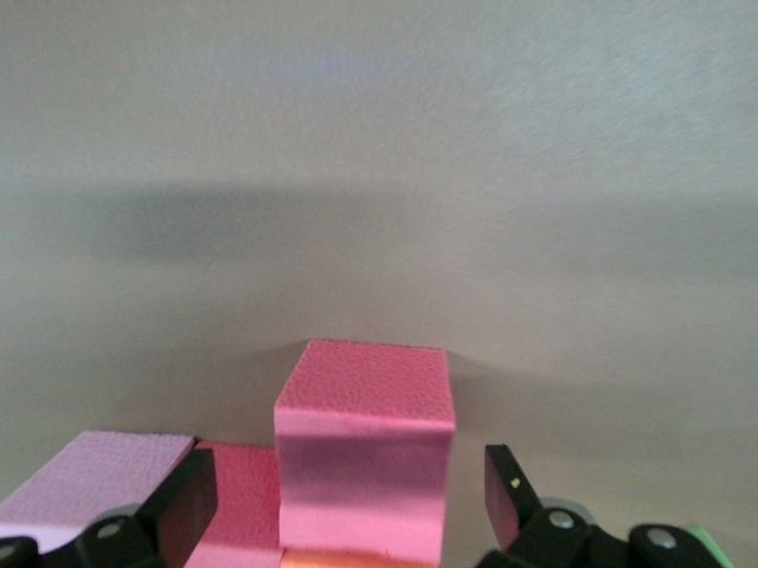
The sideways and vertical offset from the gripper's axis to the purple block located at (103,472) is 0.111 m to the left and 0.026 m down.
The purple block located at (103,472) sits 0.118 m from the gripper's fingertips.
